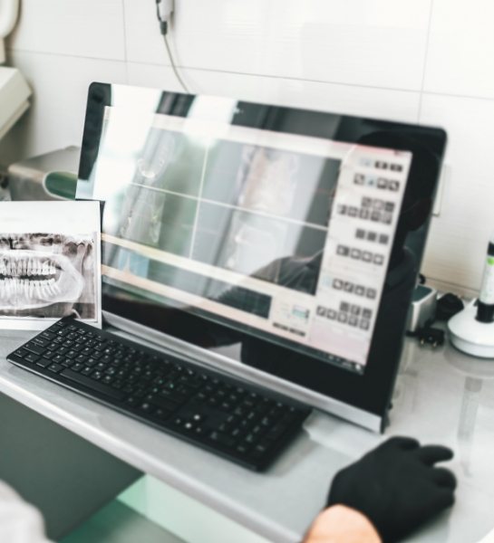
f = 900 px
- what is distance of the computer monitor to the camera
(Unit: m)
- 1.31 m
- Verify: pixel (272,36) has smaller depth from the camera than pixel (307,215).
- no
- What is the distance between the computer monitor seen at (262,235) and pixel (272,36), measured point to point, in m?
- 0.55 m
